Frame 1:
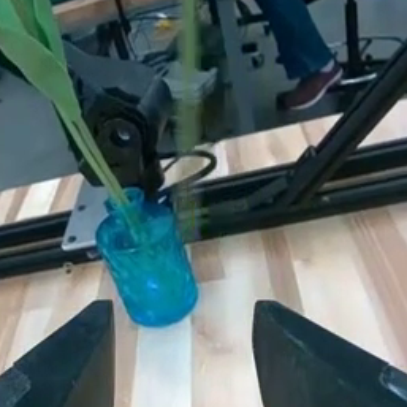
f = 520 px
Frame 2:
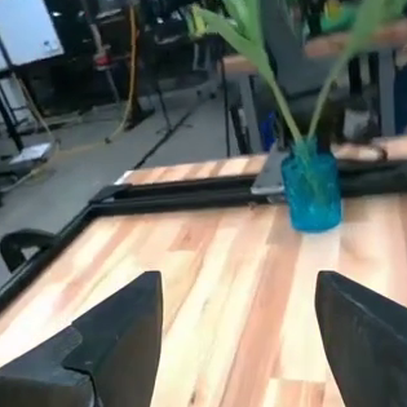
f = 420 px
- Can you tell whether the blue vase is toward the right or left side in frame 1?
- Left.
